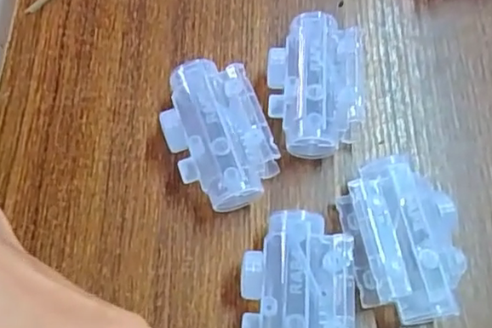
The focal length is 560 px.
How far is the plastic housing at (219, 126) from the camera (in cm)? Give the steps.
Endpoints: (186, 61), (247, 205)
Real size ≈ 7.3 cm
Size in pixels = sqrt((247 - 186)^2 + (205 - 61)^2) = 156 px
Distance = focal length * real size / size in pixels = 560 * 7.3 / 156 = 26.2 cm
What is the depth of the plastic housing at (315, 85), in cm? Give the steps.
Endpoints: (313, 10), (318, 159)
Real size ≈ 7.2 cm
Size in pixels = sqrt((318 - 313)^2 + (159 - 10)^2) = 149 px
Distance = focal length * real size / size in pixels = 560 * 7.2 / 149 = 27.1 cm
